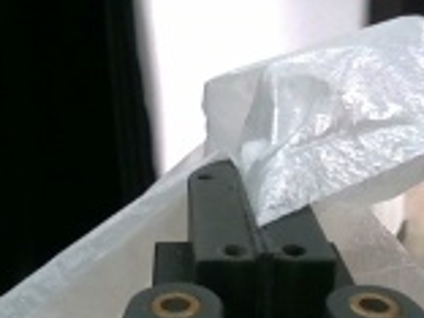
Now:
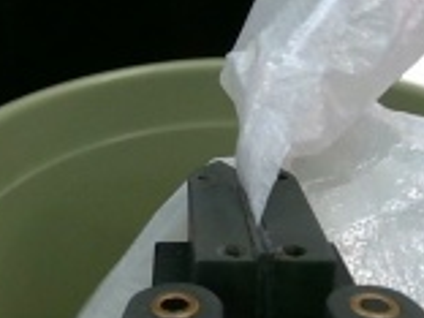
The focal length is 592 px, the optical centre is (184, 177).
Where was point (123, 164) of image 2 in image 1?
out of view
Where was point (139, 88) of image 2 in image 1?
out of view
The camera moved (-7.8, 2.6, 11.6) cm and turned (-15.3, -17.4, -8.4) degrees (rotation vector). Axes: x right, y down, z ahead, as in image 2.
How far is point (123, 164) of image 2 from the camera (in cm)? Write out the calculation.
Same point in image 1: out of view, so can't triangulate
Depth ≈ 28.4 cm
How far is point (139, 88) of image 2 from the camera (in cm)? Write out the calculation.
Same point in image 1: out of view, so can't triangulate
Depth ≈ 27.5 cm
